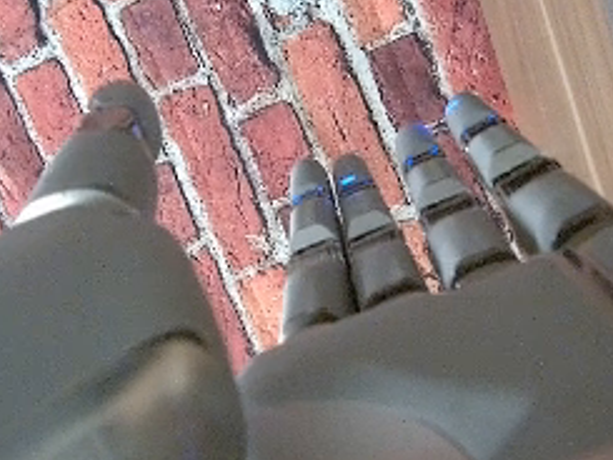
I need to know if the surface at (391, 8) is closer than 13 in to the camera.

No.

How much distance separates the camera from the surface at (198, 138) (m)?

0.568 m or so.

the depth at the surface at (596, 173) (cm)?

Around 34.6 cm.

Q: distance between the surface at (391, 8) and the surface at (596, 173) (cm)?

Around 25.1 cm, point to point.

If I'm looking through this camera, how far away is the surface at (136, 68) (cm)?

It's about 56.1 cm away.

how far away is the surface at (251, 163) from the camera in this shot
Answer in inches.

It's about 22.3 in away.

